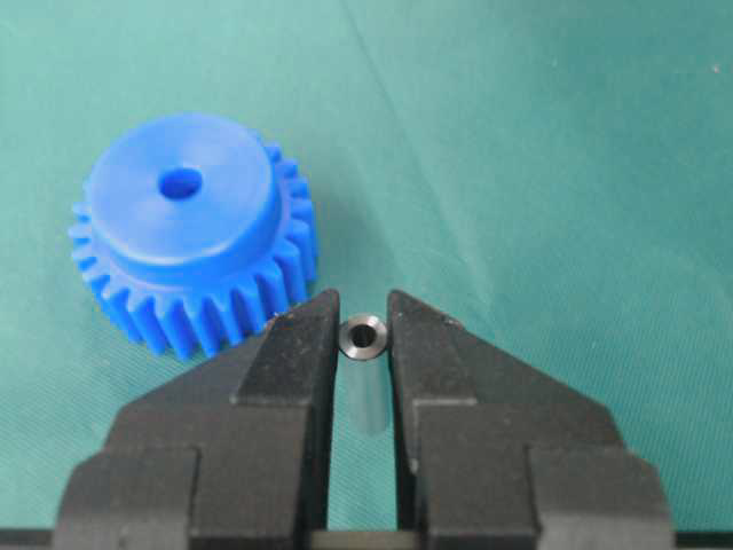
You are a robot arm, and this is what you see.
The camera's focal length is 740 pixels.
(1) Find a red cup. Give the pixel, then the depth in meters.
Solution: I can't spot any red cup.
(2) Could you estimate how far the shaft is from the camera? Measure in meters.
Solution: 0.15 meters
